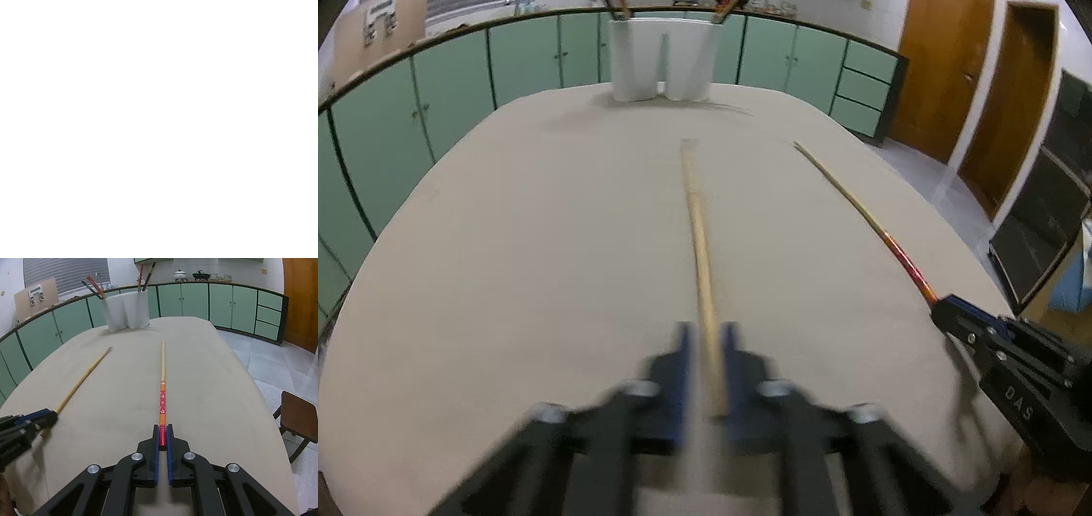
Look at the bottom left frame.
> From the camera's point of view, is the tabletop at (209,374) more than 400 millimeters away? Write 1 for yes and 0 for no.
0
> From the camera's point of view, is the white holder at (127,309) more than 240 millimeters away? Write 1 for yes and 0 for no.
1
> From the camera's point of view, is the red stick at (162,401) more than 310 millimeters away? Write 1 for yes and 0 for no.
0
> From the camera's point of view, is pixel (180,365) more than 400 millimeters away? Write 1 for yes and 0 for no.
0
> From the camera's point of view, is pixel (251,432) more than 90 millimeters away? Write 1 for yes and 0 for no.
1
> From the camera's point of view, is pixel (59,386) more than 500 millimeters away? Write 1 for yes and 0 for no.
0
